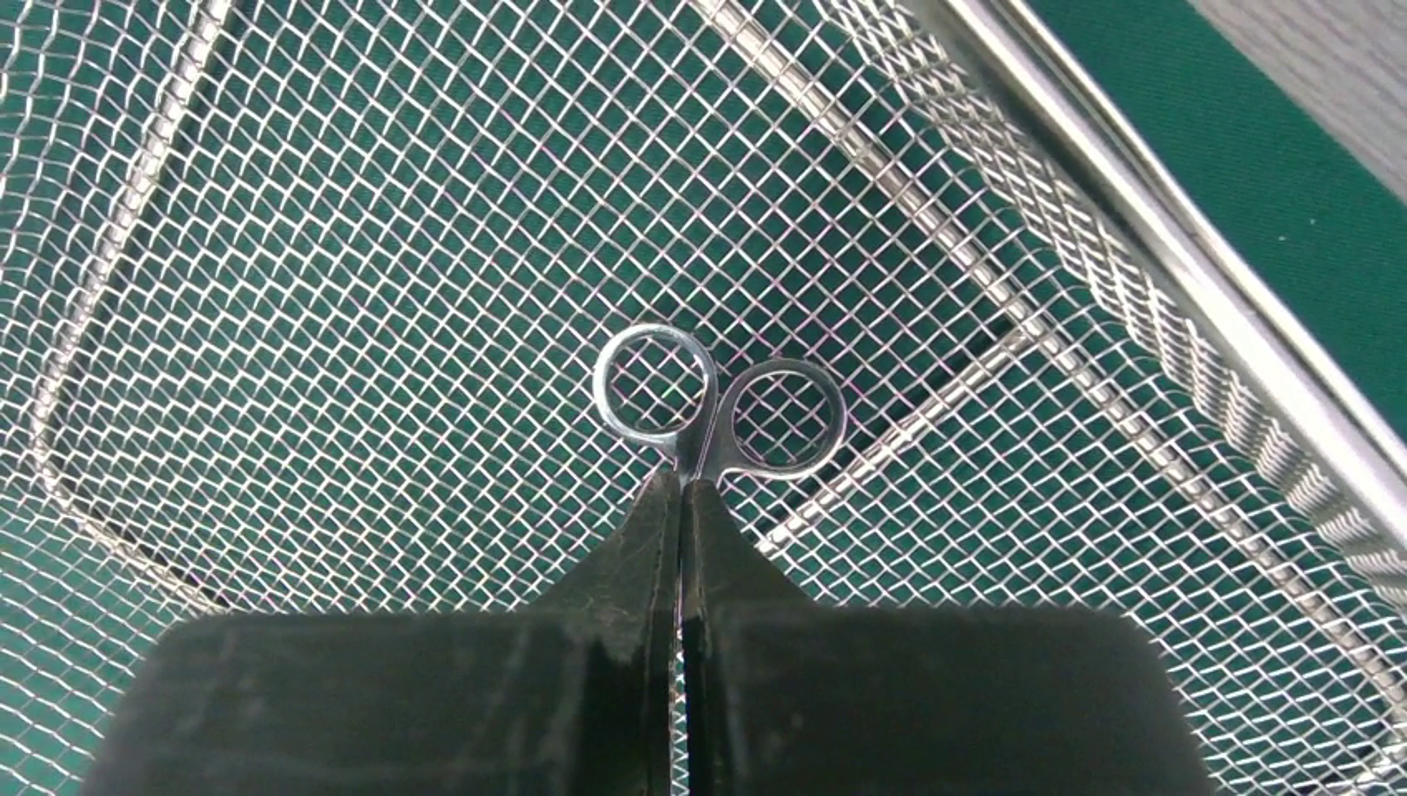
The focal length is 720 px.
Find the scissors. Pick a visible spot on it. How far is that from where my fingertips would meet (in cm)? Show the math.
Where the fingertips would meet: pixel (680, 494), depth: about 14.9 cm
Scissors: pixel (705, 451), depth: about 15.4 cm
Ahead = object depth - fingertip depth = 15.4 - 14.9 = 0.5 cm
Right of the fingertips: about 0.5 cm
Down from the fingertips: about -0.8 cm
Distance = sqrt(ahead^2 + right^2 + down^2) = sqrt(0.5^2 + 0.5^2 + (-0.8)^2) = 1.1 cm
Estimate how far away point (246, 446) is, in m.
0.179
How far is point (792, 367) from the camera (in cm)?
14.7
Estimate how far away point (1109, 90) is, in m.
0.123
